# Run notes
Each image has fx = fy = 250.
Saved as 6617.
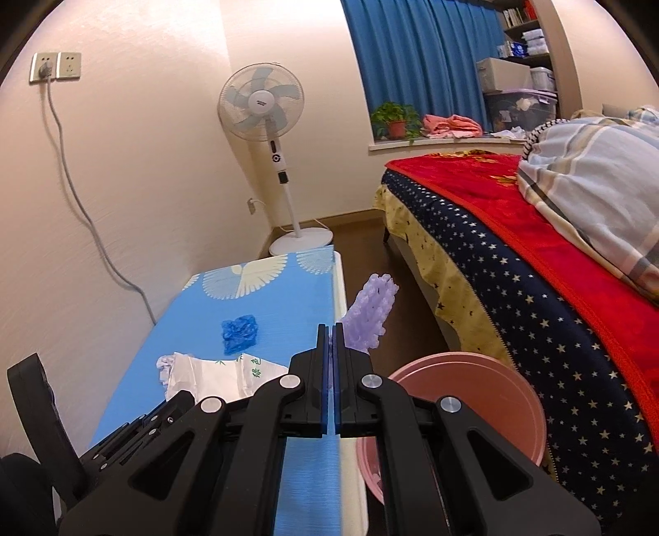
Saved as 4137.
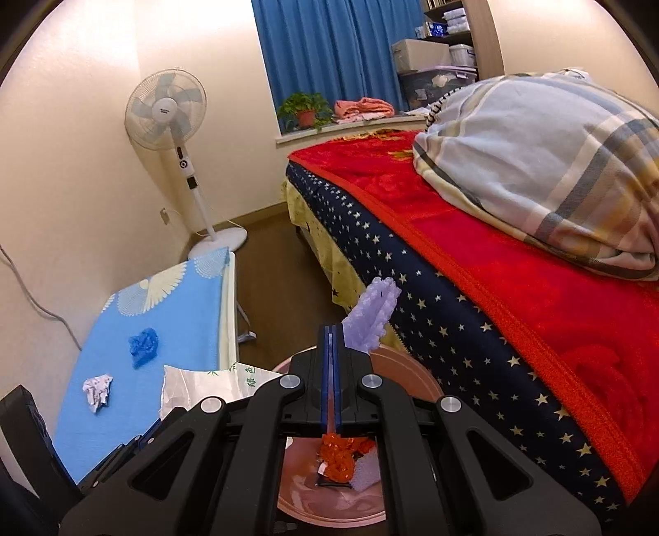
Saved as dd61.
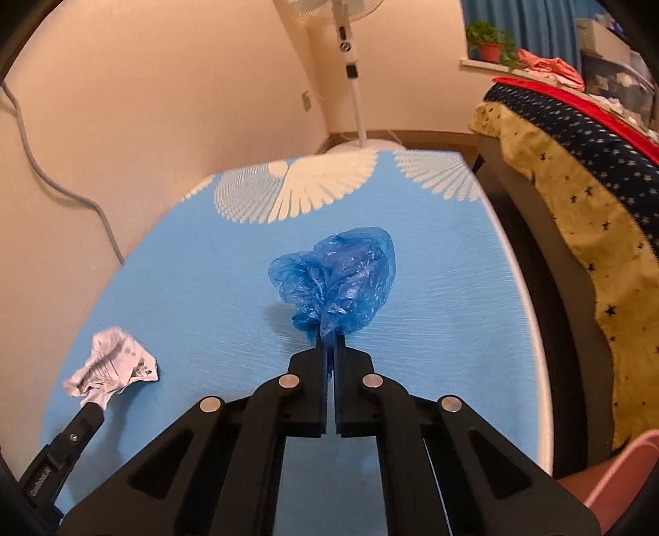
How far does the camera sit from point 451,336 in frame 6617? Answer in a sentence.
Looking through the camera, point 451,336 in frame 6617 is about 518 mm away.
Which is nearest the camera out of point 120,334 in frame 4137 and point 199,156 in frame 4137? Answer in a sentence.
Between point 120,334 in frame 4137 and point 199,156 in frame 4137, the one more in the foreground is point 120,334 in frame 4137.
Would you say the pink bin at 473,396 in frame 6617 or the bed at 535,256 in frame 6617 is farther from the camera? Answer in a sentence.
Ranking the pink bin at 473,396 in frame 6617 and the bed at 535,256 in frame 6617 by depth, the farther comes out as the pink bin.
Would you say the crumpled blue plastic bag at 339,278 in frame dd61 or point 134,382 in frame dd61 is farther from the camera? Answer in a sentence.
Of the crumpled blue plastic bag at 339,278 in frame dd61 and point 134,382 in frame dd61, the one with the larger depth is point 134,382 in frame dd61.
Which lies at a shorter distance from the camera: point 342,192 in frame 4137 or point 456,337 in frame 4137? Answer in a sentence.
Between point 342,192 in frame 4137 and point 456,337 in frame 4137, the one that comes first in depth is point 456,337 in frame 4137.
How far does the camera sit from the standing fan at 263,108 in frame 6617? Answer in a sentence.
Along the camera's viewing axis, the standing fan at 263,108 in frame 6617 is 994 mm out.
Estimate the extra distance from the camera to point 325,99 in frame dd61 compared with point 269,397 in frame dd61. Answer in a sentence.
Behind point 269,397 in frame dd61, at a greater camera distance, sits point 325,99 in frame dd61, by 1009 mm.
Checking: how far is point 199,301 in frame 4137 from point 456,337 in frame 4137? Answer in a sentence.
distance from point 199,301 in frame 4137 to point 456,337 in frame 4137 is roughly 464 mm
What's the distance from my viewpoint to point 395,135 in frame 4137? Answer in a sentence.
Point 395,135 in frame 4137 lies at roughly 951 mm from the camera.
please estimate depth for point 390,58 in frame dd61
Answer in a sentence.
Measured from the camera, point 390,58 in frame dd61 is 856 mm away.
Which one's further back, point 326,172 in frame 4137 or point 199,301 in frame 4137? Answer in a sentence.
Of the pair point 326,172 in frame 4137 and point 199,301 in frame 4137, the one farther out is point 326,172 in frame 4137.
